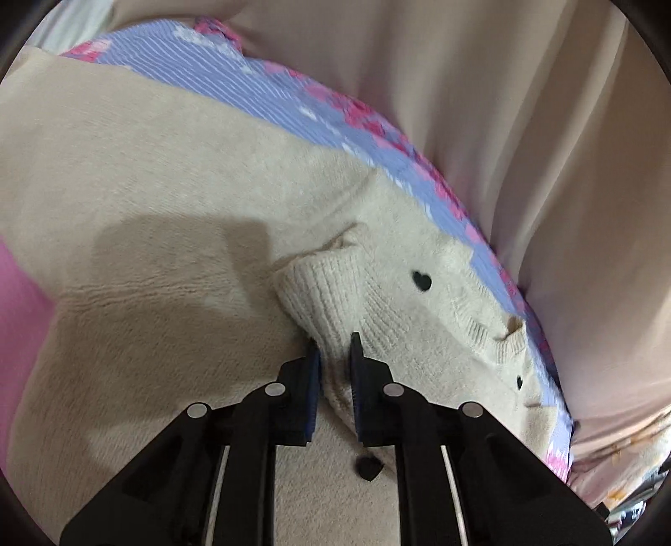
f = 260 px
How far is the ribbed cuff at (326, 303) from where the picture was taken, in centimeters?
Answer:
The camera is 11.7cm from the ribbed cuff at (326, 303).
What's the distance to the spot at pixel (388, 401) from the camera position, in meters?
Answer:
Somewhere near 0.072m.
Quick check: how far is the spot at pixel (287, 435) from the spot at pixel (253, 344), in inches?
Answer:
Roughly 2.2in.
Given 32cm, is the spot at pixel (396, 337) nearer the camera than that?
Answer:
yes
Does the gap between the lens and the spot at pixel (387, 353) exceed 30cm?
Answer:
no
